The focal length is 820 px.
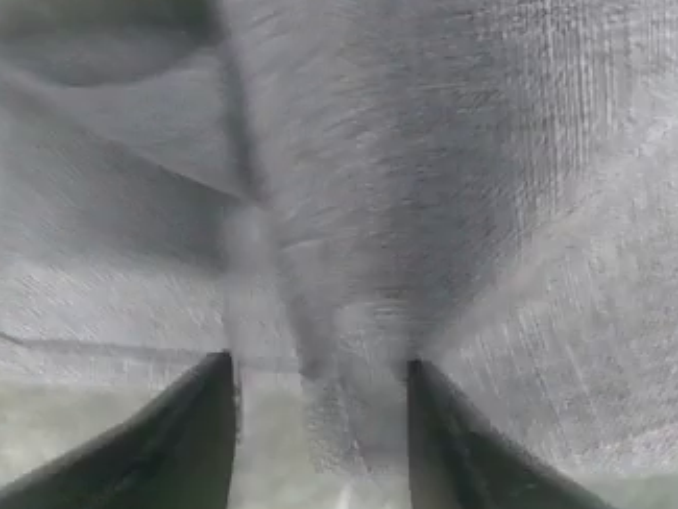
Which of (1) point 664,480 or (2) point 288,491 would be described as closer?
(2) point 288,491

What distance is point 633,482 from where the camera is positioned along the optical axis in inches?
10.51

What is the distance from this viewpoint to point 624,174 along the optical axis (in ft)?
0.494

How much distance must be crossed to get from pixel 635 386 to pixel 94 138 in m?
0.126

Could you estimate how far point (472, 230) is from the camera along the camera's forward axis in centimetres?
15.2

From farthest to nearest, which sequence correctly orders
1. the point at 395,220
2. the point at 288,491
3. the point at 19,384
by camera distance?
the point at 288,491 > the point at 19,384 > the point at 395,220

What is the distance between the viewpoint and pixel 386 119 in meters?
0.137

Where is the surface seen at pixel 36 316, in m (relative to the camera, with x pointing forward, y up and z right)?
(0.162, -0.012, -0.060)

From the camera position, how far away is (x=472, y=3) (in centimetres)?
12.6

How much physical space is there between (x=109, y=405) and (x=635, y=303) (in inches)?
4.65

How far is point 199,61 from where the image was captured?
0.420ft

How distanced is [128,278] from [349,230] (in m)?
0.045

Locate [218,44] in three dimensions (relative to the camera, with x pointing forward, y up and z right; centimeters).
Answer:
(12.6, 3.2, -1.8)

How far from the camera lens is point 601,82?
13.6 centimetres

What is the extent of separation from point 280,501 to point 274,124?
0.133 m

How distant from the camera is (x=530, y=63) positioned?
0.133 metres

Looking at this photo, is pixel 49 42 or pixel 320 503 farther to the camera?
pixel 320 503

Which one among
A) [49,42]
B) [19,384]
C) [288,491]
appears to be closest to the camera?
[49,42]

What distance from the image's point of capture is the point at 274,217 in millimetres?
146

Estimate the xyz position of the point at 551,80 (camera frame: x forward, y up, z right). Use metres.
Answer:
(0.135, 0.029, 0.035)

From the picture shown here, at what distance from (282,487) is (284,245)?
10.1 cm

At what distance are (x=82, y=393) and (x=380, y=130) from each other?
3.65 inches
